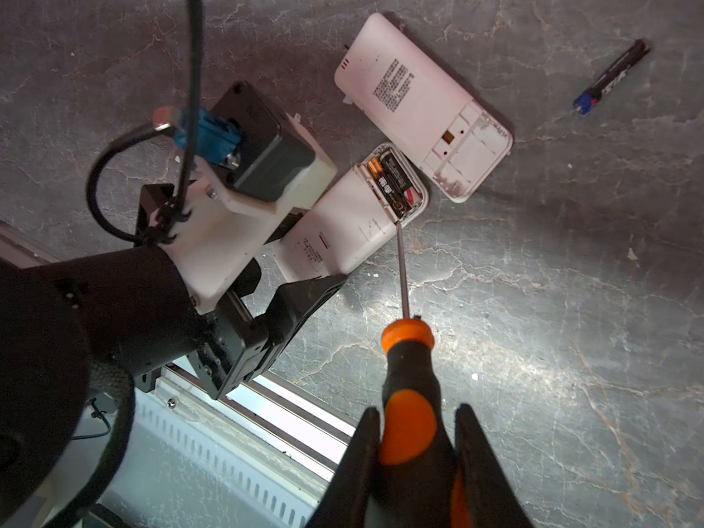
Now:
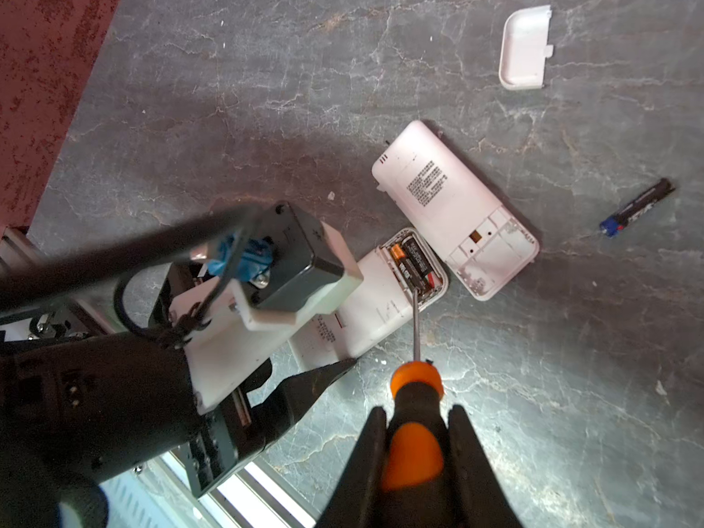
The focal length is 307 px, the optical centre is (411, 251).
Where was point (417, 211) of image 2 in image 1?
[387, 119]
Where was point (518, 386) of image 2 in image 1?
[502, 275]
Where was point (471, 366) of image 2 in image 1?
[458, 264]
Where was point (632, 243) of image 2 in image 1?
[606, 117]
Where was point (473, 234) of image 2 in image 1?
[445, 135]
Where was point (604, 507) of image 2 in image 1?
[582, 363]
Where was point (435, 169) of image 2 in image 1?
[400, 68]
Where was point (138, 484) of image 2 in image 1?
[175, 416]
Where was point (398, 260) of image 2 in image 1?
[377, 176]
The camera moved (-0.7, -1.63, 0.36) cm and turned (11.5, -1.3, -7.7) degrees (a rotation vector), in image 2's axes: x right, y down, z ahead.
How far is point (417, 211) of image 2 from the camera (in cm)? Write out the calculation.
Same point in image 1: (387, 119)
Lens distortion: small, but non-square pixels can throw off triangulation
Estimated depth ≈ 21.9 cm
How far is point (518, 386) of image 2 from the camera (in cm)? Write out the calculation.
Same point in image 1: (502, 275)
Lens distortion: small, but non-square pixels can throw off triangulation
Estimated depth ≈ 19.7 cm
